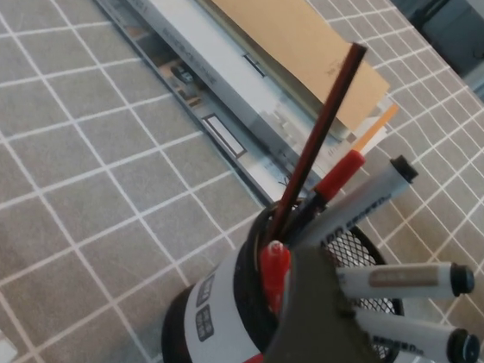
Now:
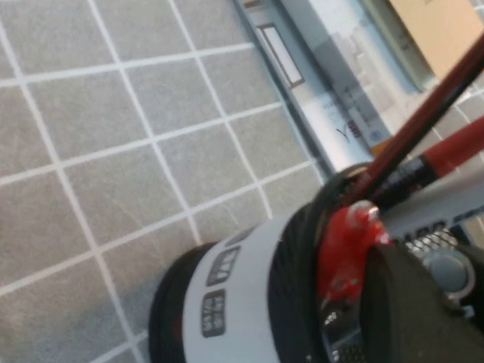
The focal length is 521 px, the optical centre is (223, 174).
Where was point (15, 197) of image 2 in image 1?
[50, 274]
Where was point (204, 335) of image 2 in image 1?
[201, 340]
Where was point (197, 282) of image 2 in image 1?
[190, 307]
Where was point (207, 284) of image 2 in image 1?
[197, 306]
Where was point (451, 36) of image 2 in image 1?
[355, 95]
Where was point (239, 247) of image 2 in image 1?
[213, 275]
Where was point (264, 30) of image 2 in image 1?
[208, 120]
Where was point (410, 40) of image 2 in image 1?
[322, 105]
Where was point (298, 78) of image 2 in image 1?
[241, 149]
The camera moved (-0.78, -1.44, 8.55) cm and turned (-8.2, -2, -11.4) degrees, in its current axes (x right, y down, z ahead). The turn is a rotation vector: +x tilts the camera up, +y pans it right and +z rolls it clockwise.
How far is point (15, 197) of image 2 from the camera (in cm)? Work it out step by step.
Same point in image 1: (50, 274)
Lens distortion: small
Corrected for the turn = (50, 274) rotated by (8.2, 2, 11.4) degrees = (63, 165)
Disparity in x = 63 - 15 = 48 px
Pixels from centre = 63 - 223 = -160 px
Depth = (focal length * move right - pixels from centre * move ahead) / disparity = (521 * (-0.78) - (-160) * 8.55) / 48 = (-406.38 - (-1368)) / 48 = 961.62 / 48 = 20.0 cm
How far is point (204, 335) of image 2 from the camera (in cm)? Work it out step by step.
Same point in image 1: (201, 340)
Lens distortion: small
Corrected for the turn = (201, 340) rotated by (8.2, 2, 11.4) degrees = (196, 256)
Disparity in y = 256 - 335 = -79 px
Pixels from centre = 256 - 174 = 82 px
Depth = (focal length * move down - pixels from centre * move ahead) / disparity = (521 * (-1.44) - 82 * 8.55) / (-79) = (-750.24 - 701.1) / (-79) = -1451.34 / (-79) = 18.4 cm
